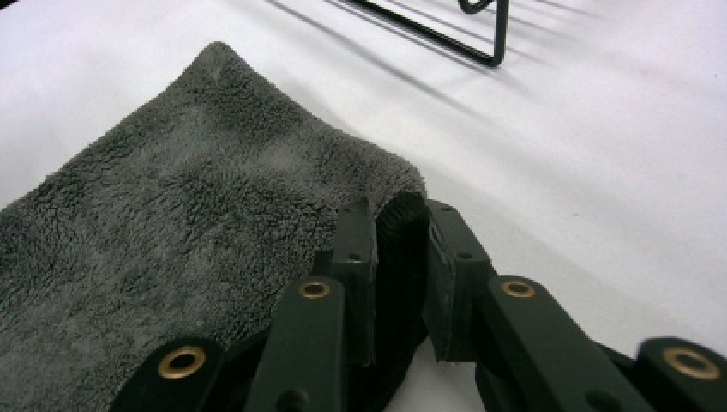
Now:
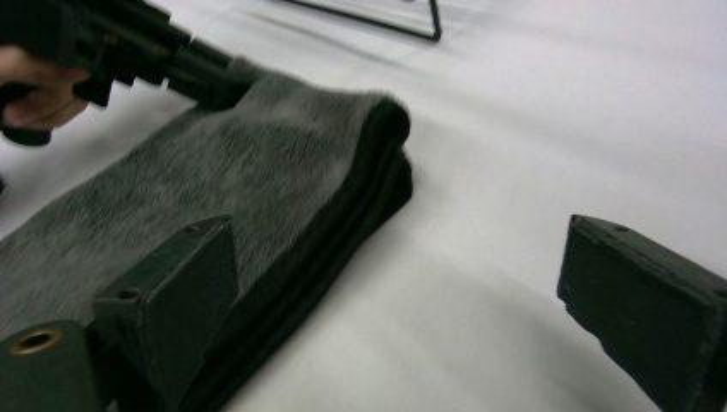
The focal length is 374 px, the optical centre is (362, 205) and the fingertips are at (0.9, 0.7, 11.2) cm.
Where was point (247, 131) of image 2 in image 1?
[224, 187]
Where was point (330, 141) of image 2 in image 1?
[342, 228]
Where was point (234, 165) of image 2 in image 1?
[201, 243]
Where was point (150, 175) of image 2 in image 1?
[79, 233]
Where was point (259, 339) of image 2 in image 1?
out of view
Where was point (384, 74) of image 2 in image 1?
[419, 105]
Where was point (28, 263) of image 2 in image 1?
out of view
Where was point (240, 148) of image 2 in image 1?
[211, 216]
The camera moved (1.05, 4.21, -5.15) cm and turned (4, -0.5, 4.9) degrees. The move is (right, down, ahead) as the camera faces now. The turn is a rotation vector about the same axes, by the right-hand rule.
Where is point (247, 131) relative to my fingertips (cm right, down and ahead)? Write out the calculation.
Same point in image 1: (224, 187)
Lens distortion: small
With the camera's turn undone = (224, 187) rotated by (-4, 0.5, -4.9) degrees = (228, 225)
Disparity in y = 225 − 131 = 94 px
Pixels from centre = 225 − 205 = 20 px
Depth = (focal length × move down − pixels from centre × move ahead) ÷ disparity = (374 × 4.21 − 20 × (-5.15)) ÷ 94 = (1574.54 − (-103)) ÷ 94 = 1677.54 ÷ 94 = 17.8 cm
Right of the camera = (x − centre x) × depth ÷ focal length = (247 − 362) × 17.8 ÷ 374 = -5.5 cm
Down from the camera = (y − centre y) × depth ÷ focal length = (131 − 205) × 17.8 ÷ 374 = -3.5 cm
From the fingertips = (right, down, depth) − fingertips = (-5.5, -3.5, 17.8) − (0.9, 0.7, 11.2) = (-6.4, -4.2, 6.6) cm
If I closed now, would that point be between the fingertips? no
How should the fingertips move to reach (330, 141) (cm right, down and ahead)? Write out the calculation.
Same point in image 1: (342, 228)
Lens distortion: small
With the camera's turn undone = (342, 228) rotated by (-4, 0.5, -4.9) degrees = (348, 256)
Disparity in y = 256 − 141 = 115 px
Pixels from centre = 256 − 205 = 51 px
Depth = (focal length × move down − pixels from centre × move ahead) ÷ disparity = (374 × 4.21 − 51 × (-5.15)) ÷ 115 = (1574.54 − (-262.65)) ÷ 115 = 1837.19 ÷ 115 = 16.0 cm
Right of the camera = (x − centre x) × depth ÷ focal length = (330 − 362) × 16.0 ÷ 374 = -1.4 cm
Down from the camera = (y − centre y) × depth ÷ focal length = (141 − 205) × 16.0 ÷ 374 = -2.7 cm
From the fingertips = (right, down, depth) − fingertips = (-1.4, -2.7, 16.0) − (0.9, 0.7, 11.2) = (-2.3, -3.4, 4.8) cm
If I closed now, would that point be between the fingertips? no
